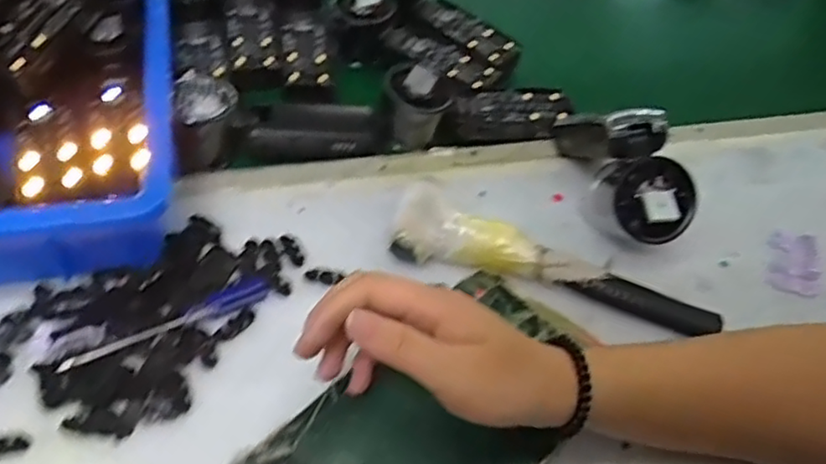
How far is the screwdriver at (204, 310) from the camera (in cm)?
39.7
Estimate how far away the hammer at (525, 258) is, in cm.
42.6
